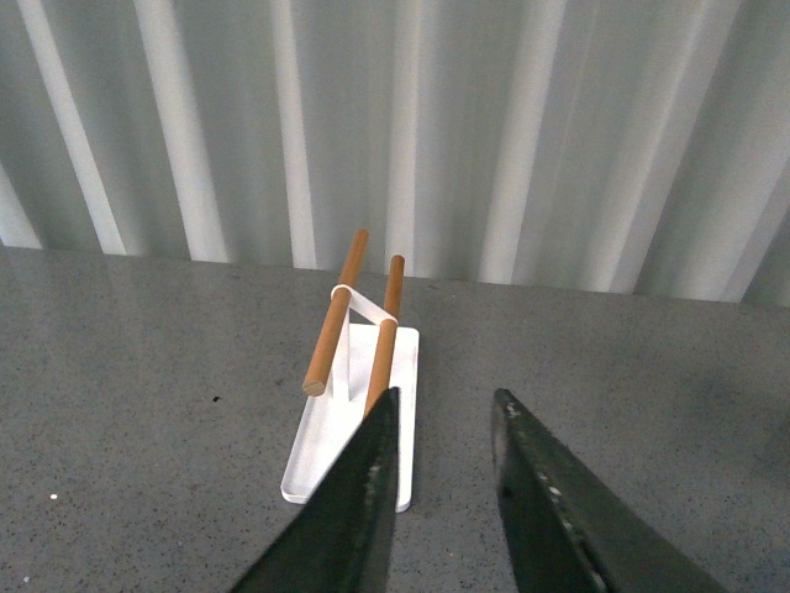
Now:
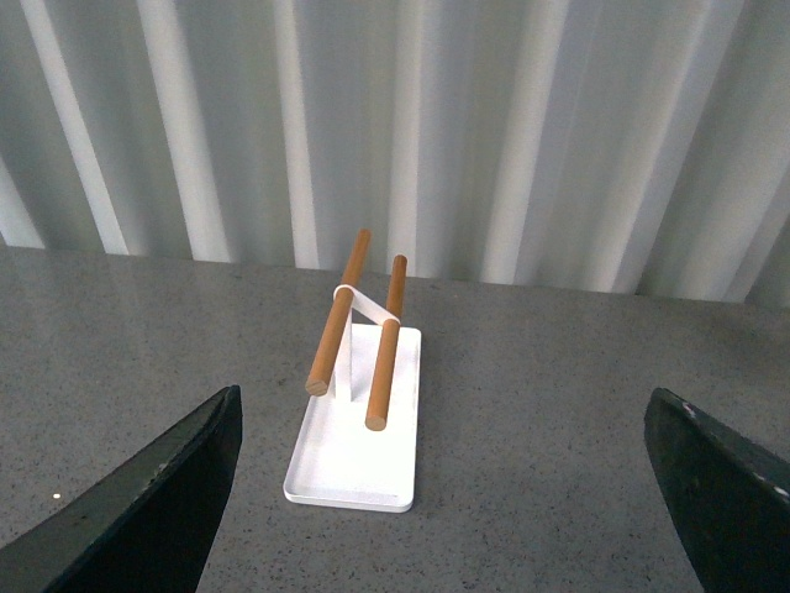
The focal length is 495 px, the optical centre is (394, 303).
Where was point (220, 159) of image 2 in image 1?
[217, 160]
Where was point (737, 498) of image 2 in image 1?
on the gripper
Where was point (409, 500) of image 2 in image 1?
[406, 500]
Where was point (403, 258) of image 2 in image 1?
[400, 258]
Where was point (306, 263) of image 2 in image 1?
[304, 263]
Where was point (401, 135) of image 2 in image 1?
[399, 135]
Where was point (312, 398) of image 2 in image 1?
[310, 398]
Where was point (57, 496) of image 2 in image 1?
[54, 496]
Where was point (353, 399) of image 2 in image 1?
[351, 399]
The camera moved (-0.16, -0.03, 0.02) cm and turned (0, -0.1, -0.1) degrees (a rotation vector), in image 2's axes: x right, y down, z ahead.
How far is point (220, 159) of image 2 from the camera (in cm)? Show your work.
Same point in image 1: (217, 160)
Lens distortion: small
Corrected for the turn = (217, 160) rotated by (0, 0.1, 0.1) degrees = (218, 160)
Shift in x = 218 - 220 = -2 px, too small to triangulate
Depth by eye ~ 65.7 cm
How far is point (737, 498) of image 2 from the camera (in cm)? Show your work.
Same point in image 1: it moves with the camera, so can't triangulate
Depth by eye ~ 7.5 cm
